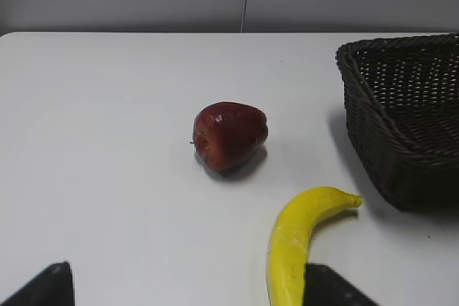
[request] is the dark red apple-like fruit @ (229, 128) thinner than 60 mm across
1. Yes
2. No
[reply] 2
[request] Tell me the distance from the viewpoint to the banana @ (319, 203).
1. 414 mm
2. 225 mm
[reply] 1
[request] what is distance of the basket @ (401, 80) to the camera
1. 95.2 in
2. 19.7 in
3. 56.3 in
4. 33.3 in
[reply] 2
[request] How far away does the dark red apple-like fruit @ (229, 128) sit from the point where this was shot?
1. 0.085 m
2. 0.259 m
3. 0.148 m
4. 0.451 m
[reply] 4
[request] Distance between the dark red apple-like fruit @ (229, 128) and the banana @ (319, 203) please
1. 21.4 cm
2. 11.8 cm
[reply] 2
